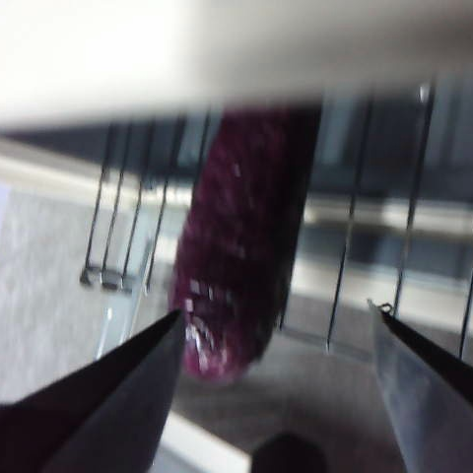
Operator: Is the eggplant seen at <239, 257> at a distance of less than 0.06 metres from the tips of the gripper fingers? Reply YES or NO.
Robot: YES
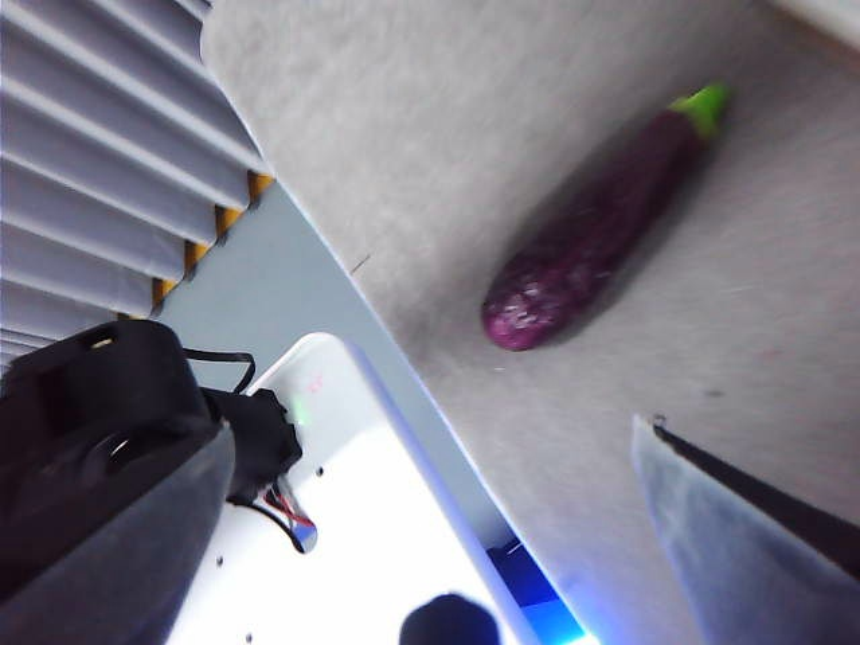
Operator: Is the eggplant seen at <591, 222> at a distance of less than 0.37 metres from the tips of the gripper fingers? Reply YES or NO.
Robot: YES
